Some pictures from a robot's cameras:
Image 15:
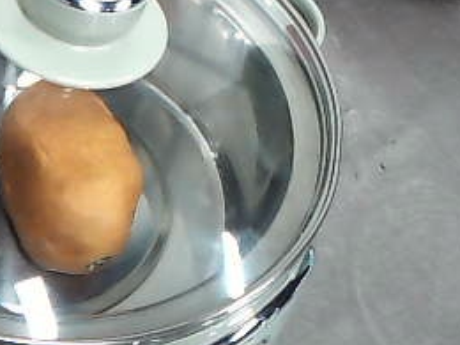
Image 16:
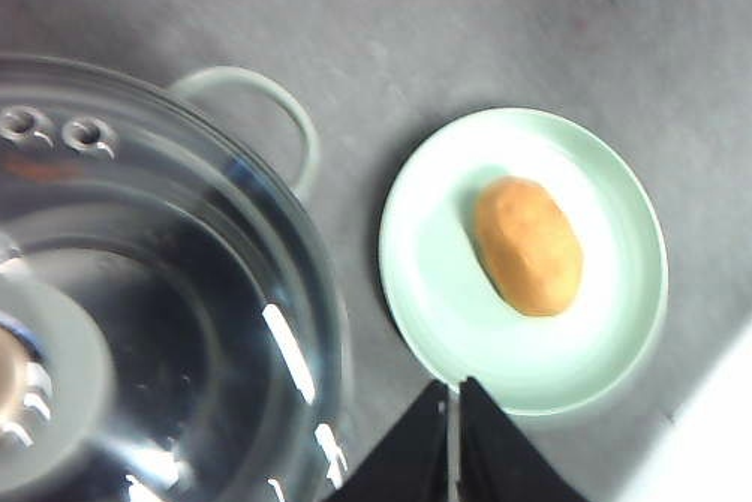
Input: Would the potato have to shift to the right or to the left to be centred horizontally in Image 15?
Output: right
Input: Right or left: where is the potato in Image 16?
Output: right
